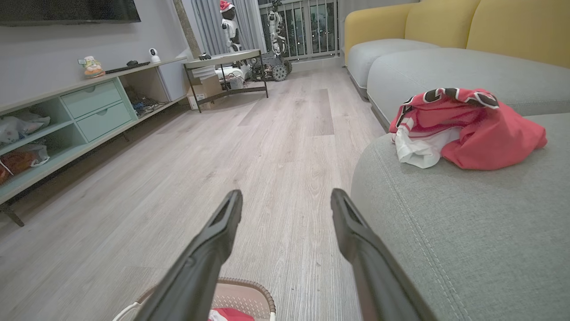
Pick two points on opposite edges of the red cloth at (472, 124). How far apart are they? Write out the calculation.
Real span ≈ 10.3 cm
Edge pixels: (454, 162), (489, 92)
Span in pixels = √((489 - 454)² + (162 - 92)²) = 78 px
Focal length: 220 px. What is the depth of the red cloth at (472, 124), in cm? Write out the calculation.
Distance = focal length · real span / span in pixels = 220 · 10.3 / 78 = 29.1 cm
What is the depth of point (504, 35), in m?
1.086
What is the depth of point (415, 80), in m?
0.893
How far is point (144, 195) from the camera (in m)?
1.097
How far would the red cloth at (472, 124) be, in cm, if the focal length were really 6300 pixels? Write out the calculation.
Distance = focal length · real span / span in pixels = 6300 · 10.3 / 78 = 831.9 cm
